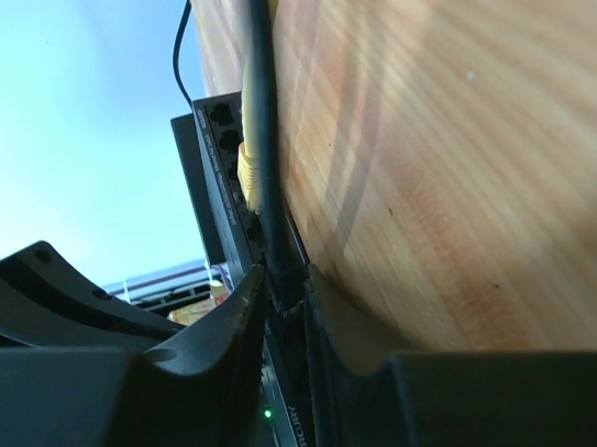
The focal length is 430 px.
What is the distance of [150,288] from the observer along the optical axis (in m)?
0.697

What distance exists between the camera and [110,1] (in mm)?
340

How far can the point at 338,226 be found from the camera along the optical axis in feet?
0.392

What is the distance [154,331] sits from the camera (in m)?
0.187

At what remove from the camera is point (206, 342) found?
0.262ft

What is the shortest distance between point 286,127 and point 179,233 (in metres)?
0.544

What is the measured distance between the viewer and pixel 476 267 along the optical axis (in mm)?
62

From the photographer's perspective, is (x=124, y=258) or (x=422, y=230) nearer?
(x=422, y=230)

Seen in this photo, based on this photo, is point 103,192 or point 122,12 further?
point 103,192

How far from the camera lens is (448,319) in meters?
0.074

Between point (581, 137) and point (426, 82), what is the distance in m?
0.026

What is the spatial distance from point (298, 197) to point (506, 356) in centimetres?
12.3

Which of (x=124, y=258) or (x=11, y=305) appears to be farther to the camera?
(x=124, y=258)

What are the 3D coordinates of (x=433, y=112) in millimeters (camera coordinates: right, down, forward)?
(20, -16, 62)

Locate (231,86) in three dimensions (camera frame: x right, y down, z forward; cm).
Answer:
(-3.7, -7.6, 23.1)

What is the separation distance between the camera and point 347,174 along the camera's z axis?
0.334 feet

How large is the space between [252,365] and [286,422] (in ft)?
0.206

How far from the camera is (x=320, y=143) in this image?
0.115 metres

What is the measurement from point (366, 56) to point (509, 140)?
0.119ft

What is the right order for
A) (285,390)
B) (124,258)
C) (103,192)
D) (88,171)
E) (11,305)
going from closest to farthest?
(285,390), (11,305), (88,171), (103,192), (124,258)

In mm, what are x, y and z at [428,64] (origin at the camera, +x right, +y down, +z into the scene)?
(18, -23, 60)

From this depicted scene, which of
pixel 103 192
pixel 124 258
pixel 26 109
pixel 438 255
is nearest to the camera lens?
pixel 438 255

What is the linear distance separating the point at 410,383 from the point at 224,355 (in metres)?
0.042
